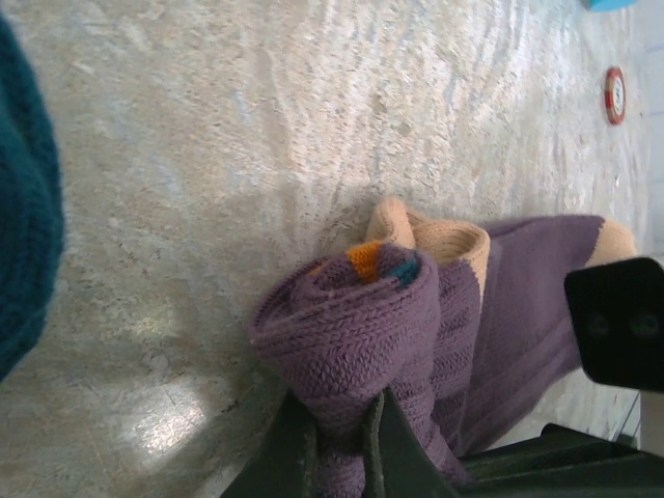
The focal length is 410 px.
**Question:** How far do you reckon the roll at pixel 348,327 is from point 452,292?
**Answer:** 4.4 cm.

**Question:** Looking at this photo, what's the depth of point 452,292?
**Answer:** 10.6 cm.

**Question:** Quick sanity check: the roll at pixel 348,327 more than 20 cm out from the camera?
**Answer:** Nope.

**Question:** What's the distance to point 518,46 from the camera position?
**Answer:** 18.6 cm.

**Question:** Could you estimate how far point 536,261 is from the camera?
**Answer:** 19.0 cm.

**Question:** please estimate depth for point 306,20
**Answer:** 10.4 cm.

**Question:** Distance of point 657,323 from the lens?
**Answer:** 12.3 cm.

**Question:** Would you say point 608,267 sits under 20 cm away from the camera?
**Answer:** Yep.

